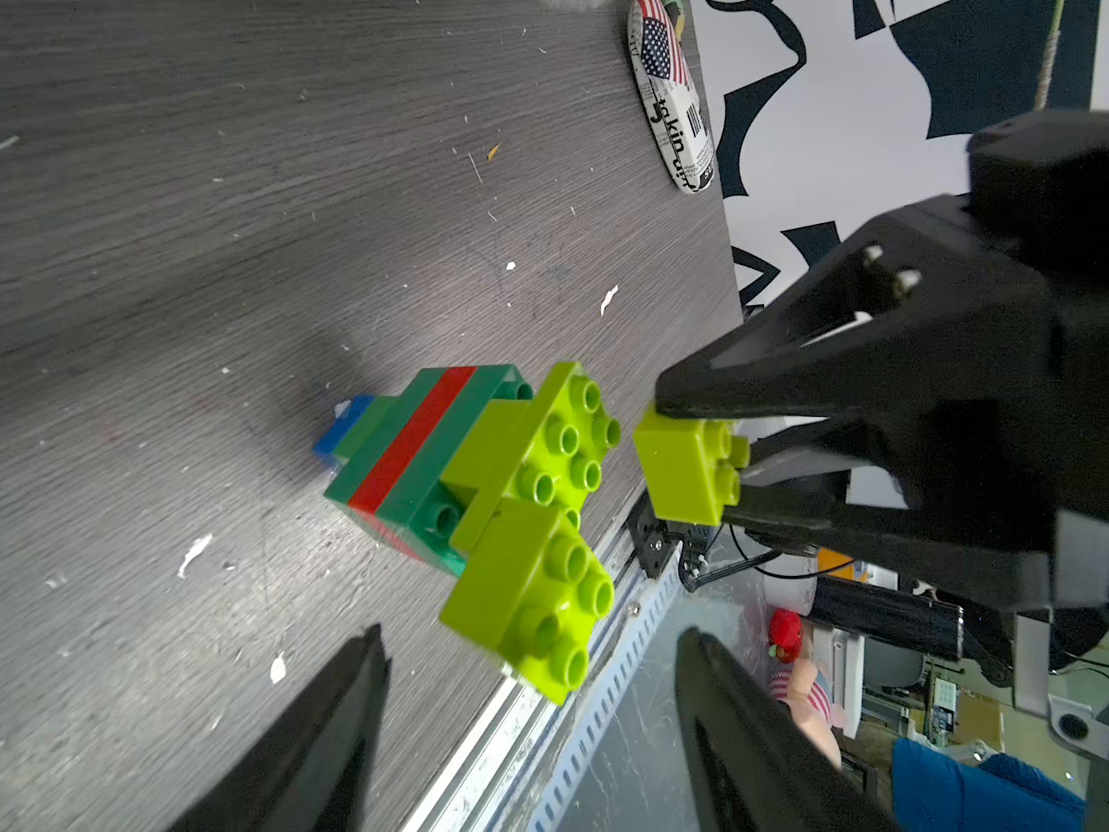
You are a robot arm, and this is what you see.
Input: width of the square lime brick at pixel (685,462)? [cm]
Output: 2.8 centimeters
Input: At what distance from the camera does the fitted lime top brick at pixel (529,605) appear? [cm]
Output: 9.8 centimeters
Input: How far does the fitted lime top brick at pixel (529,605) sit from the square lime brick at pixel (685,462)? [cm]
Output: 5.8 centimeters
